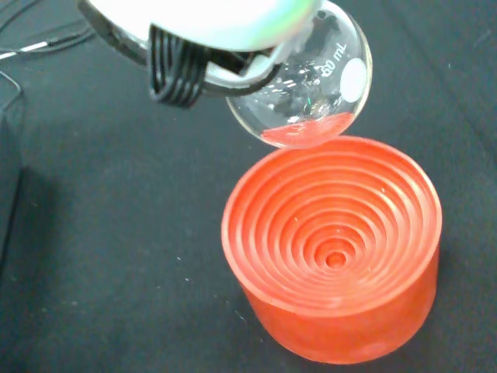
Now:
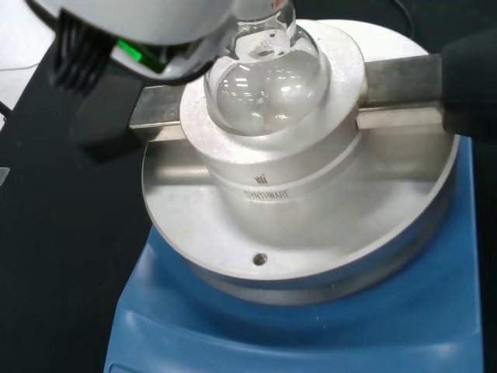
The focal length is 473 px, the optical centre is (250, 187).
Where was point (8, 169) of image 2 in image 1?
out of view
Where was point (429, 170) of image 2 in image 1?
out of view
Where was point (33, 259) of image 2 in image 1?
out of view
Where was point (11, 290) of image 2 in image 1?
out of view
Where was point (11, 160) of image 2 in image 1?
out of view
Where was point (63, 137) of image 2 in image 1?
out of view
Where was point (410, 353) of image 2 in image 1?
out of view
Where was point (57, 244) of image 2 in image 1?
out of view
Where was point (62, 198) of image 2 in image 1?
out of view
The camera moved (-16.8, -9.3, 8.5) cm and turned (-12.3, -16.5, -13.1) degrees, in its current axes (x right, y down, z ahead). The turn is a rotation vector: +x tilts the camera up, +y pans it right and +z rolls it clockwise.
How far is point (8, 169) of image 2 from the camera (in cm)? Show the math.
In image 1: out of view, so can't triangulate
Depth by eye ≈ 40.5 cm
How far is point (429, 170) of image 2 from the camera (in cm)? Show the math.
In image 1: out of view, so can't triangulate
Depth by eye ≈ 18.4 cm
